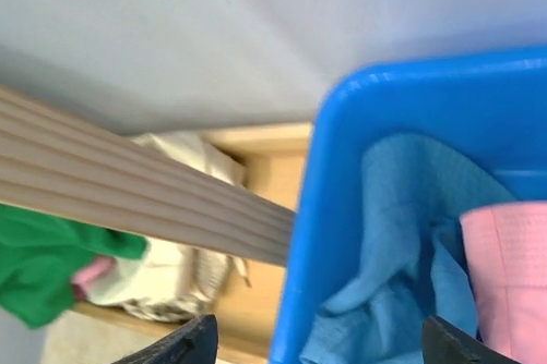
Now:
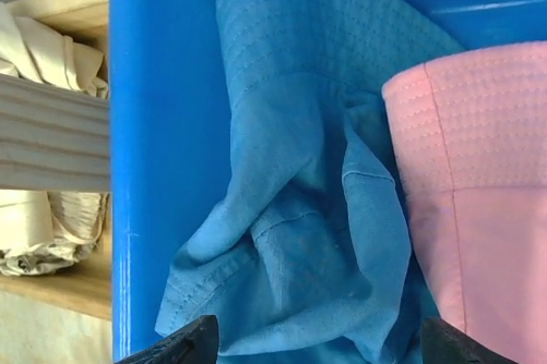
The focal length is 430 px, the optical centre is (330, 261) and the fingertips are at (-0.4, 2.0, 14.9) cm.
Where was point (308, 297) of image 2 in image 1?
[404, 346]
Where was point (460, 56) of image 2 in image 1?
[513, 203]
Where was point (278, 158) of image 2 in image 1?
[396, 254]
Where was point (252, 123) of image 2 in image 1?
[382, 232]
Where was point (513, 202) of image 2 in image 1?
[546, 297]
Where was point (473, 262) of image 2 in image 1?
[518, 334]
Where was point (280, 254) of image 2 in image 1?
[390, 315]
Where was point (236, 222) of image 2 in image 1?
[364, 292]
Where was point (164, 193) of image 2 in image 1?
[319, 268]
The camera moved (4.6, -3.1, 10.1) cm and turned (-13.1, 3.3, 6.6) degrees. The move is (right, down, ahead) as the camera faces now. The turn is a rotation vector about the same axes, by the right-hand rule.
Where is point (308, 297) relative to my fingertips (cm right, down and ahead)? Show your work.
In image 1: (404, 346)
Lens distortion: small
With the camera's turn undone = (404, 346) rotated by (13.1, -3.3, -6.6) degrees = (381, 239)
Shift in x = 381 - 308 = 73 px
Pixels from centre = 381 - 330 = 51 px
Depth = (focal length × move right - pixels from centre × move ahead) / shift = (430 × 4.6 - 51 × 10.1) / 73 = (1978 - 515.1) / 73 = 1462.9 / 73 = 20.0 cm
Right of the camera = (x - centre x) × depth / focal length = (308 - 330) × 20.0 / 430 = -1.0 cm
Down from the camera = (y - centre y) × depth / focal length = (297 - 261) × 20.0 / 430 = 1.7 cm
Offset = (right, down, depth) - fingertips = (-1.0, 1.7, 20.0) - (-0.4, 2.0, 14.9) = (-0.6, -0.3, 5.1) cm
Would closing now pinch that exact spot? no
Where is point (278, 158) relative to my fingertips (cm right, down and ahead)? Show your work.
In image 1: (396, 254)
Lens distortion: small
With the camera's turn undone = (396, 254) rotated by (13.1, -3.3, -6.6) degrees = (365, 148)
Shift in x = 365 - 278 = 87 px
Pixels from centre = 365 - 330 = 35 px
Depth = (focal length × move right - pixels from centre × move ahead) / shift = (430 × 4.6 - 35 × 10.1) / 87 = (1978 - 353.5) / 87 = 1624.5 / 87 = 18.7 cm
Right of the camera = (x - centre x) × depth / focal length = (278 - 330) × 18.7 / 430 = -2.3 cm
Down from the camera = (y - centre y) × depth / focal length = (158 - 261) × 18.7 / 430 = -4.5 cm
Offset = (right, down, depth) - fingertips = (-2.3, -4.5, 18.7) - (-0.4, 2.0, 14.9) = (-1.9, -6.5, 3.8) cm
Would closing now pinch that exact spot? no
